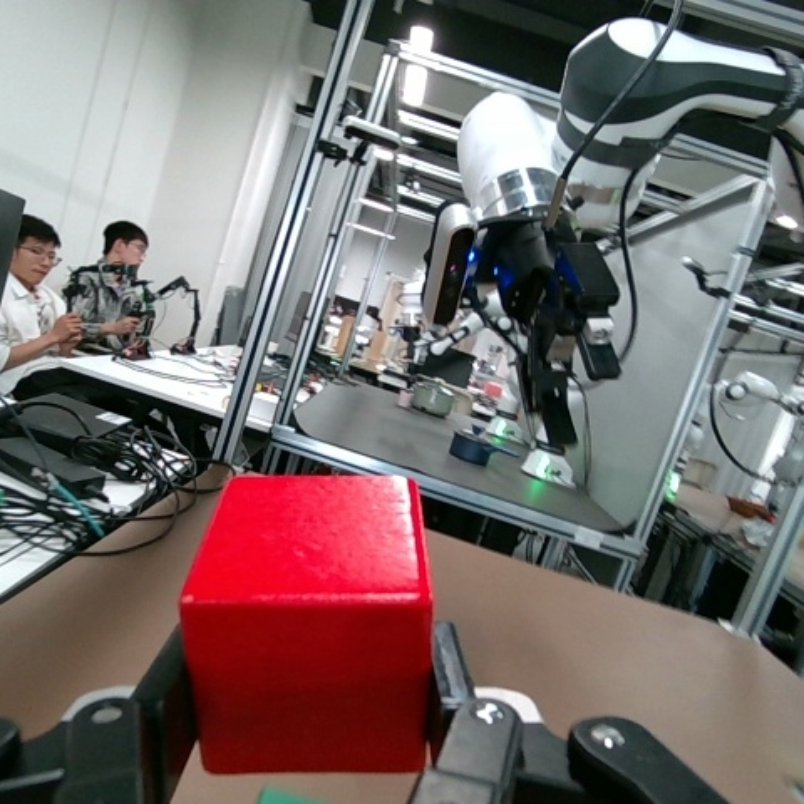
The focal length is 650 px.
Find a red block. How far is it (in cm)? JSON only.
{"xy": [307, 593], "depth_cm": 12.2}
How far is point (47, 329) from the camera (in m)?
2.633
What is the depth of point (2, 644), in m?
0.601
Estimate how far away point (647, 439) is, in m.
2.187
